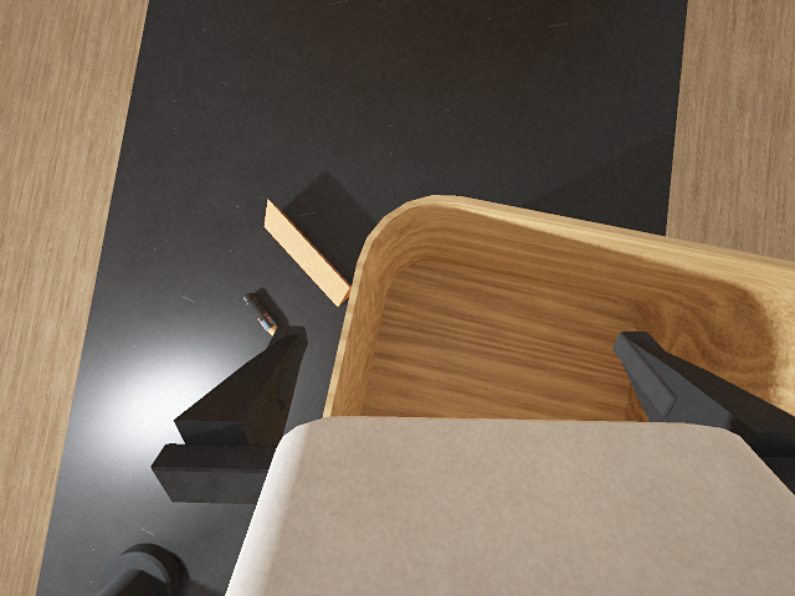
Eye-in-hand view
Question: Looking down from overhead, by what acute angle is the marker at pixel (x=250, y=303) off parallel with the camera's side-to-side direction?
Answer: around 51°

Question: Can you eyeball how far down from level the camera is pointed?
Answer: around 86°

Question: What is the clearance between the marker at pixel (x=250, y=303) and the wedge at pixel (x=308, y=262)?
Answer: around 2.7 inches

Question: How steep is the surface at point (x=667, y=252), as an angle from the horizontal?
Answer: around 90°

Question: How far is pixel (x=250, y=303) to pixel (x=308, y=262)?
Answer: around 3.6 inches

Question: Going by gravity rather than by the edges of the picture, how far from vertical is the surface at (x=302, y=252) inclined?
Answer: around 34°

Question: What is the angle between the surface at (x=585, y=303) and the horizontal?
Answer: around 0°

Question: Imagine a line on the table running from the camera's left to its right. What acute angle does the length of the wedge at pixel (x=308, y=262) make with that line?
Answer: around 47°

